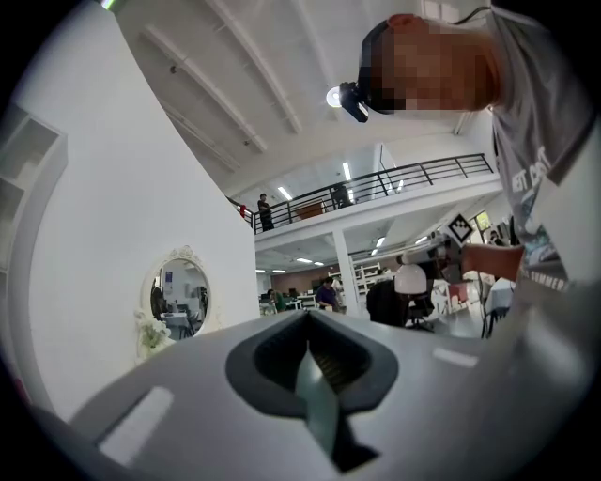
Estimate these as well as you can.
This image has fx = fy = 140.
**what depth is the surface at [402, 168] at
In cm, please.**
320.6

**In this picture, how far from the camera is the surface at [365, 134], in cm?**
375.6

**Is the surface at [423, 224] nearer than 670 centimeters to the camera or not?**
Yes

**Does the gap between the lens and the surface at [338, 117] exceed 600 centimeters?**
No

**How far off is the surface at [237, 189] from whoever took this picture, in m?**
5.249

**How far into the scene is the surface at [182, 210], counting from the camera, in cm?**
92.3

